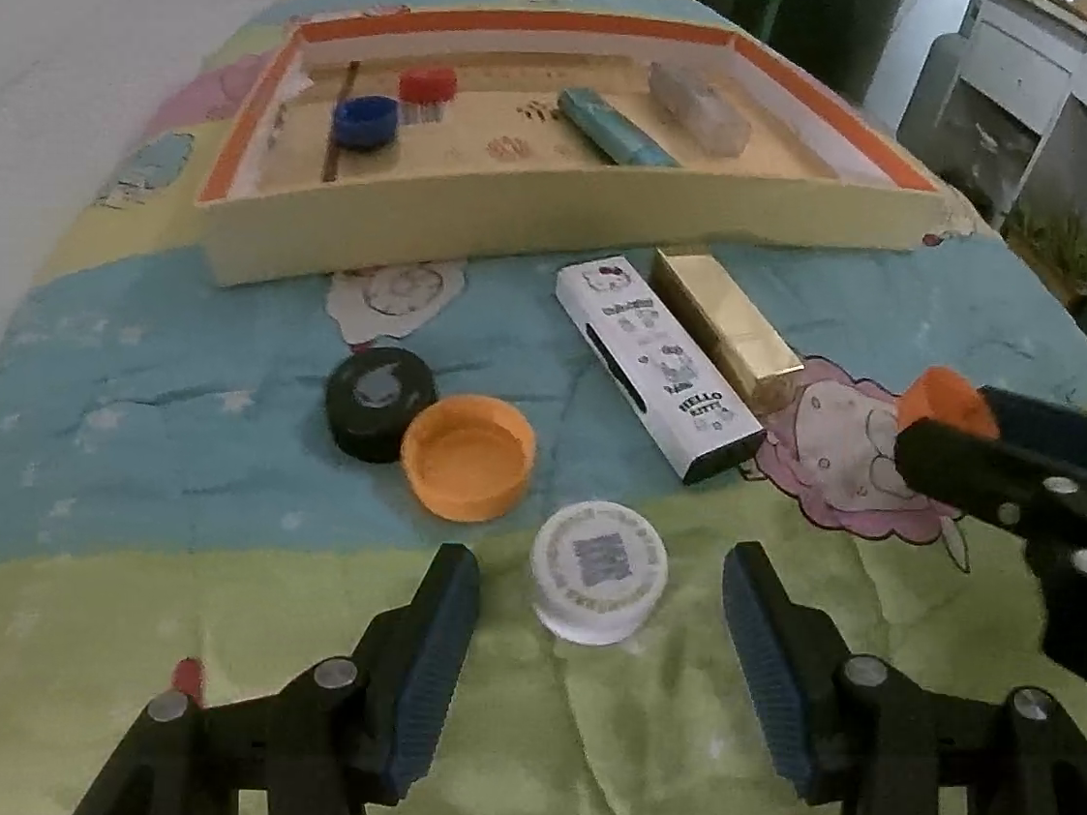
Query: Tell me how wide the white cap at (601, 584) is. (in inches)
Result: 1.1
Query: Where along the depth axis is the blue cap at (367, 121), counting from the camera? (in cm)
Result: 21.8
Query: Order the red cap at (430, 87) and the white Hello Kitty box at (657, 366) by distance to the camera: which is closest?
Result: white Hello Kitty box
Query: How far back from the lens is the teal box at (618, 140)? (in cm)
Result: 24.0
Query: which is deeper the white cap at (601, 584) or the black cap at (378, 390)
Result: black cap
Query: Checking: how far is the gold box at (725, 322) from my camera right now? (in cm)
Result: 16.7
